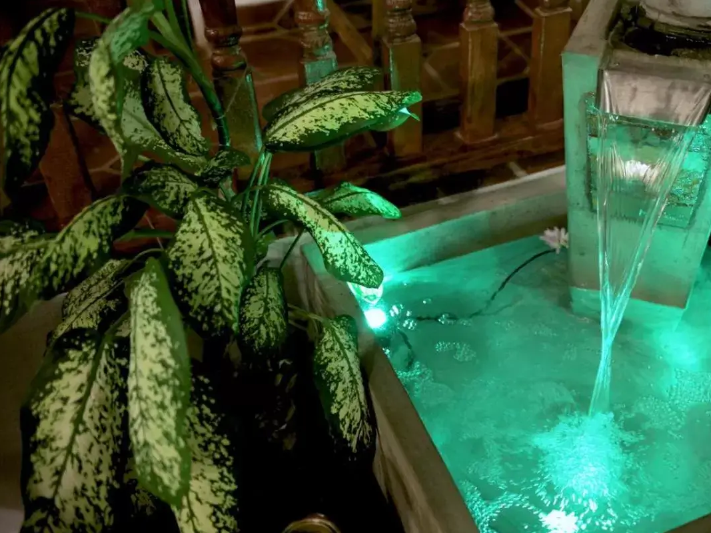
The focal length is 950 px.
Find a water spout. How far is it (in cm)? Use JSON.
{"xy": [627, 213], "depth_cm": 164.9}
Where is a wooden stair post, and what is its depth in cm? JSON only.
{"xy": [226, 39], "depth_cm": 164.1}
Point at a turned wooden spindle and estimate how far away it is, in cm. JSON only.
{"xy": [314, 22], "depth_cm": 169.7}
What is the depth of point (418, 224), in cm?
183.3
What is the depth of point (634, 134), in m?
1.532
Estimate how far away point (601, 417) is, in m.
1.657
